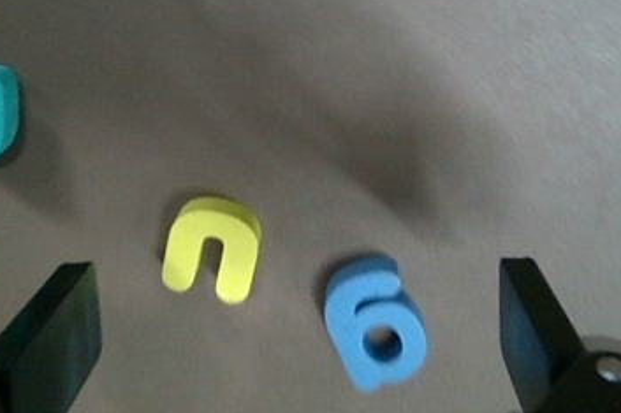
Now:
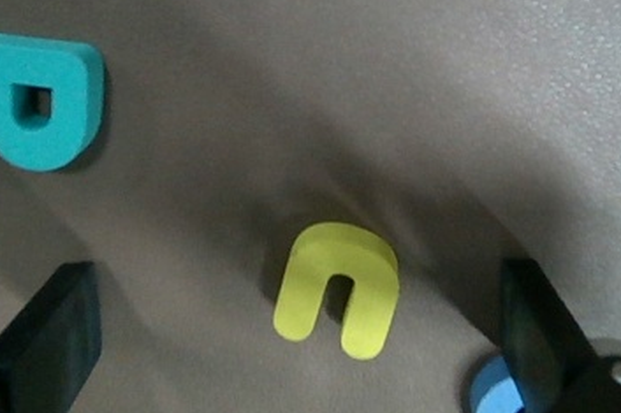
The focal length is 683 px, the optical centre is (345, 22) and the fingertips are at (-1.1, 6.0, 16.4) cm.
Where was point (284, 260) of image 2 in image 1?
[167, 229]
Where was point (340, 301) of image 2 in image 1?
[213, 257]
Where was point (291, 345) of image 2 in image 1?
[177, 295]
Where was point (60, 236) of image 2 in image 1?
out of view
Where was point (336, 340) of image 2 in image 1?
[212, 288]
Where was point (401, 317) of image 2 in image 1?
[262, 263]
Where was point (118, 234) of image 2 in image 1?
[35, 217]
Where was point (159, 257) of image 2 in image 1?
[69, 233]
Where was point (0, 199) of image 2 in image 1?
out of view
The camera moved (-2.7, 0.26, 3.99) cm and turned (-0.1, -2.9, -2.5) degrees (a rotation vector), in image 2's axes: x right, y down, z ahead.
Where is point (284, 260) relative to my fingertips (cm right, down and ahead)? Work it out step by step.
Same point in image 1: (167, 229)
Lens distortion: small
With the camera's turn undone = (167, 229) rotated by (0.1, 2.9, 2.5) degrees = (195, 218)
Parallax in x = 195 - 284 = -89 px
Pixels from centre = 195 - 345 = -150 px
Depth = (focal length * move right - pixels from centre * move ahead) / parallax = (683 * (-2.7) - (-150) * 3.99) / (-89) = (-1844.1 - (-598.5)) / (-89) = -1245.6 / (-89) = 14.0 cm
Right of the camera = (x - centre x) * depth / focal length = (284 - 345) * 14.0 / 683 = -1.3 cm
Down from the camera = (y - centre y) * depth / focal length = (260 - 22) * 14.0 / 683 = 4.9 cm
Offset = (right, down, depth) - fingertips = (-1.3, 4.9, 14.0) - (-1.1, 6.0, 16.4) = (-0.2, -1.1, -2.4) cm
If I closed now, would that point be between the fingertips? maybe
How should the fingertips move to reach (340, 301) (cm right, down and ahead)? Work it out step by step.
Same point in image 1: (213, 257)
Lens distortion: small
With the camera's turn undone = (213, 257) rotated by (0.1, 2.9, 2.5) degrees = (239, 248)
Parallax in x = 239 - 340 = -101 px
Pixels from centre = 239 - 345 = -106 px
Depth = (focal length * move right - pixels from centre * move ahead) / parallax = (683 * (-2.7) - (-106) * 3.99) / (-101) = (-1844.1 - (-422.94)) / (-101) = -1421.16 / (-101) = 14.1 cm
Right of the camera = (x - centre x) * depth / focal length = (340 - 345) * 14.1 / 683 = -0.1 cm
Down from the camera = (y - centre y) * depth / focal length = (301 - 22) * 14.1 / 683 = 5.8 cm
Offset = (right, down, depth) - fingertips = (-0.1, 5.8, 14.1) - (-1.1, 6.0, 16.4) = (1.0, -0.2, -2.3) cm
If I closed now, would that point be between the fingertips? yes
